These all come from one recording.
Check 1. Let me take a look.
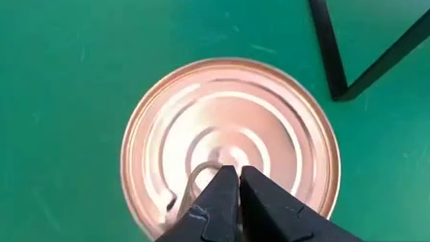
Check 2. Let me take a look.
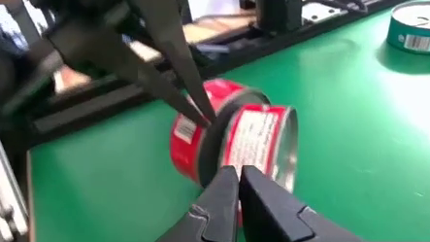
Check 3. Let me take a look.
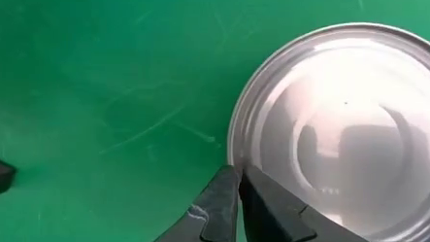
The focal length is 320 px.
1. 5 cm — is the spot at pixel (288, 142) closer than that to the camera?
No.
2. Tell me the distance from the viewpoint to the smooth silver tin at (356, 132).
13.1 cm or so.
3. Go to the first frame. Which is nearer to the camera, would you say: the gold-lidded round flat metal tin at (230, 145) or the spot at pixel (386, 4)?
The nearer one is the gold-lidded round flat metal tin at (230, 145).
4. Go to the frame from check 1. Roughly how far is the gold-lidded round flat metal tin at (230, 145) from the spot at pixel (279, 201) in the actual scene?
Around 5.8 cm, point to point.
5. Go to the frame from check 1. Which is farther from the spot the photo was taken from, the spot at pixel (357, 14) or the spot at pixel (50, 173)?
The spot at pixel (357, 14) is the farther one.
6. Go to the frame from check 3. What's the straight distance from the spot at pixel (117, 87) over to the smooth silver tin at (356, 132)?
About 10.7 cm, straight-line.
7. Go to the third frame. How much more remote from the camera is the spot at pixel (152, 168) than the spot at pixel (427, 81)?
Depth difference is 2.3 cm.
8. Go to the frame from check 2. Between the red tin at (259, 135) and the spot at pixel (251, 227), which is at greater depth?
My answer is the red tin at (259, 135).
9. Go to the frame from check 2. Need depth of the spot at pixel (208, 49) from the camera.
39.7 cm or so.
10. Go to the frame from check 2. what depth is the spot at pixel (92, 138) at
Looks like 34.2 cm.
